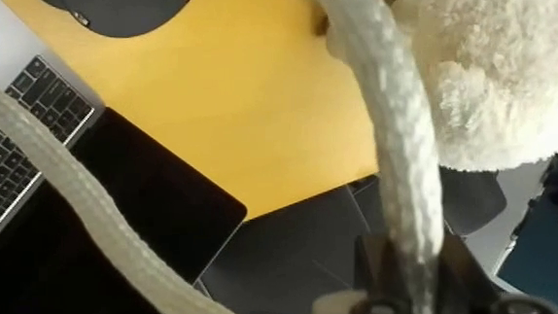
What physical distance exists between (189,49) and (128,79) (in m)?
0.09

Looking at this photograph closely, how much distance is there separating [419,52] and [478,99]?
0.402 feet

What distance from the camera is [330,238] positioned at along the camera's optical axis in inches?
52.82

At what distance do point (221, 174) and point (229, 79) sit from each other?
157mm

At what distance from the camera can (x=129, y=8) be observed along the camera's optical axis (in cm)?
66.6

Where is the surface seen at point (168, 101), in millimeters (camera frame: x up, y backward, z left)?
(67, -873, 134)

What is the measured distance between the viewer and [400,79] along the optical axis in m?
0.15

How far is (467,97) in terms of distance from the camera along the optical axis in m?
0.75

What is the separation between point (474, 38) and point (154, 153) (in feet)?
1.20

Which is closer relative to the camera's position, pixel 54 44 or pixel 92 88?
pixel 54 44

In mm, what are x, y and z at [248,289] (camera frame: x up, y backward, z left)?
(-215, -1149, 50)

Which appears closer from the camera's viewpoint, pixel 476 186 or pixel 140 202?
pixel 140 202

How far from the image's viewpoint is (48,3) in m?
0.67

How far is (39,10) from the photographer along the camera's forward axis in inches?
26.43

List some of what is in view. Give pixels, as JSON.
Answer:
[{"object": "white rope", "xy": [373, 40]}]

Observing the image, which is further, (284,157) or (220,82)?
(284,157)

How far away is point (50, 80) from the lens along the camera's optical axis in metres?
0.71

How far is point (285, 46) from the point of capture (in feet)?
3.31
